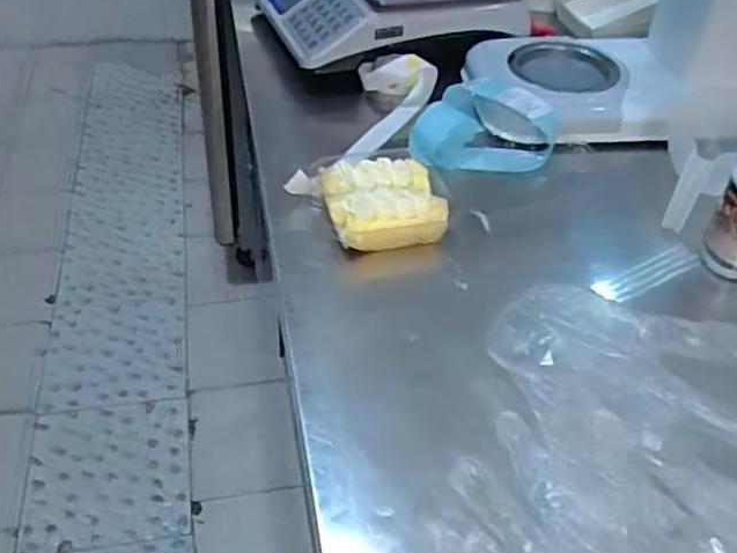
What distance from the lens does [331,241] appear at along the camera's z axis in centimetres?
72.0

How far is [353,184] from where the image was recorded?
29.28 inches

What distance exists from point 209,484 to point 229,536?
110mm

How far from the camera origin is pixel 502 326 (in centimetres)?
61.3

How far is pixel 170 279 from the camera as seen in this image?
1756 millimetres

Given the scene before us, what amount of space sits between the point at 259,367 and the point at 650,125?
930 mm

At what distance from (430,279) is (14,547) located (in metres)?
0.99

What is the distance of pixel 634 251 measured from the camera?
0.75 metres

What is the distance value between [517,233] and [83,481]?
101.5 centimetres

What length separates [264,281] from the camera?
5.629 ft

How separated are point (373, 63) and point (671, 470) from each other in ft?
1.94

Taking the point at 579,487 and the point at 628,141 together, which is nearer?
the point at 579,487

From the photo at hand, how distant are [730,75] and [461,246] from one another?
1.402ft

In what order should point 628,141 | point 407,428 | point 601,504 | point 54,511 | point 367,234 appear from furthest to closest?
point 54,511, point 628,141, point 367,234, point 407,428, point 601,504

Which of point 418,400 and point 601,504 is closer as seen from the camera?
point 601,504

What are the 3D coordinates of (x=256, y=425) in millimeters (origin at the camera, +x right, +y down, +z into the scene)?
(-219, 287, 1455)

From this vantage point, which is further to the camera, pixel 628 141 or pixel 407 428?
pixel 628 141

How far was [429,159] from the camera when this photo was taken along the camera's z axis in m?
0.82

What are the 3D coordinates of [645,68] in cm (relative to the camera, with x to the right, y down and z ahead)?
(35.0, -26.4, 93.5)

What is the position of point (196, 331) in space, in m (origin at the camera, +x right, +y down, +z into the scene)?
(-0.383, 0.120, 1.642)

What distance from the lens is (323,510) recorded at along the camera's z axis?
1.746 ft

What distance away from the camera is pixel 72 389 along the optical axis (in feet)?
4.90

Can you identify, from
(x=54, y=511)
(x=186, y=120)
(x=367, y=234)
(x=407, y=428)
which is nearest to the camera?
(x=407, y=428)
